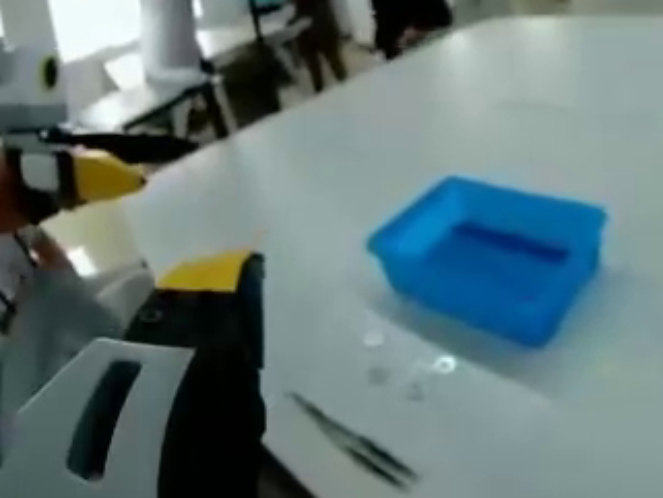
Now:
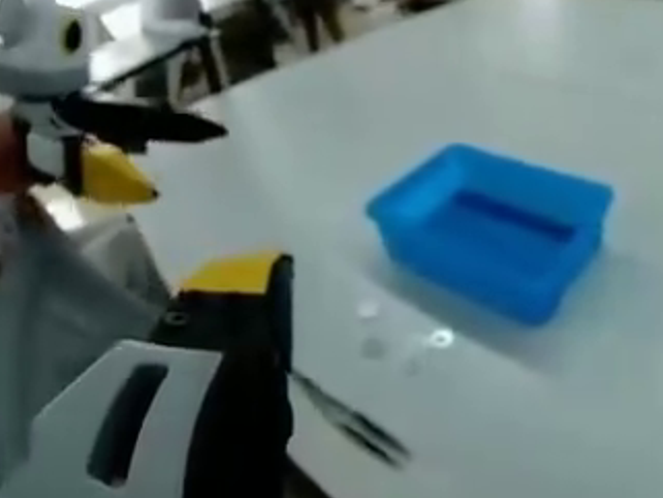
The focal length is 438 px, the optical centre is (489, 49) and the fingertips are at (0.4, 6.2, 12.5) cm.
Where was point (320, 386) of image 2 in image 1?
[324, 412]
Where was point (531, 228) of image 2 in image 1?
[528, 253]
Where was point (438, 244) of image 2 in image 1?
[439, 275]
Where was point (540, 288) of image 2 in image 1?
[539, 310]
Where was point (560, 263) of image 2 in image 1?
[558, 285]
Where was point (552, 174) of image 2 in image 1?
[546, 200]
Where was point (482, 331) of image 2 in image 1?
[484, 356]
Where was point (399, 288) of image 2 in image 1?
[403, 318]
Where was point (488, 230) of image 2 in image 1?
[486, 258]
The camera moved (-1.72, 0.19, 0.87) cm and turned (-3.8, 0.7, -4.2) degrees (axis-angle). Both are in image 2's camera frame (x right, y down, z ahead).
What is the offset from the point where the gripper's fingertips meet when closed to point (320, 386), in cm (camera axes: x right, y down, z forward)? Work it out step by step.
Same point in image 1: (324, 412)
Lens distortion: too large to triangulate
Depth ≈ 21.3 cm
Right of the camera ≈ -11.4 cm
Down from the camera ≈ 22.6 cm
From the fingertips = (right, down, depth) - fingertips = (-11.4, 22.6, 21.3) - (0.4, 6.2, 12.5) = (-11.8, 16.4, 8.8) cm
If I closed now, would that point be between the fingertips? no
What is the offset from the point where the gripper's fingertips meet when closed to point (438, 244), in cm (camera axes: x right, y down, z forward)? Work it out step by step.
Same point in image 1: (439, 275)
Lens distortion: too large to triangulate
Depth ≈ 29.0 cm
Right of the camera ≈ -3.6 cm
Down from the camera ≈ 13.9 cm
From the fingertips = (right, down, depth) - fingertips = (-3.6, 13.9, 29.0) - (0.4, 6.2, 12.5) = (-4.0, 7.7, 16.5) cm
If I closed now, would that point be between the fingertips? no
